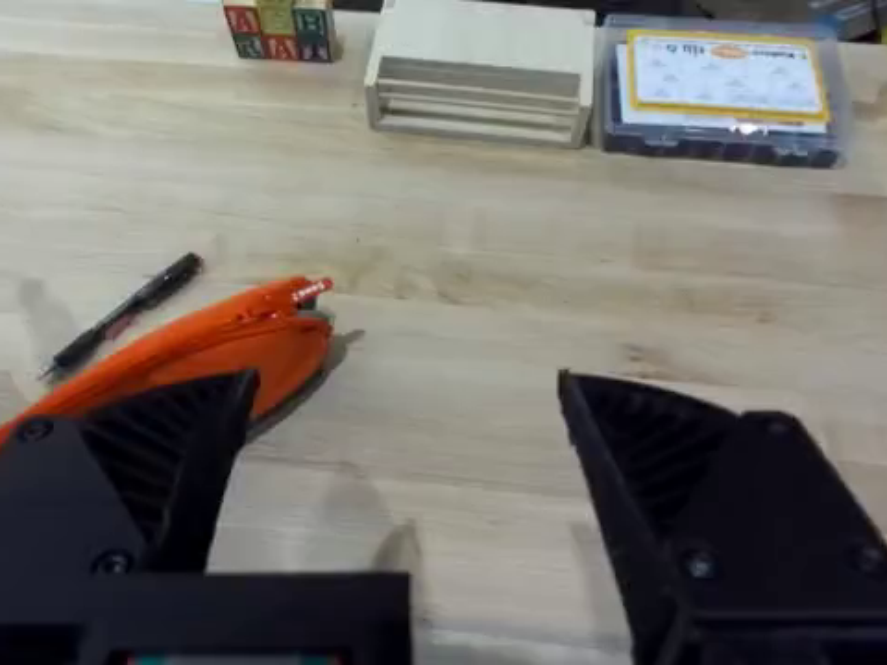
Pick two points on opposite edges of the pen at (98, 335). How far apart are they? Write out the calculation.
Actual size: about 14.3 cm
Edge pixels: (42, 379), (199, 258)
Size in the image = sqrt((199 - 42)^2 + (379 - 258)^2) = 198 px
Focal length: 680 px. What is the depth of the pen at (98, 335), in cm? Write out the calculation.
Distance from the camera = focal length * actual size / size in the image = 680 * 14.3 / 198 = 49.1 cm
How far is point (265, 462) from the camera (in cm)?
46.3
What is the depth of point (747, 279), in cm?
51.9
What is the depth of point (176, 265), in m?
0.522
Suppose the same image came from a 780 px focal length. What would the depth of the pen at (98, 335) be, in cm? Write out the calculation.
Distance from the camera = focal length * actual size / size in the image = 780 * 14.3 / 198 = 56.3 cm
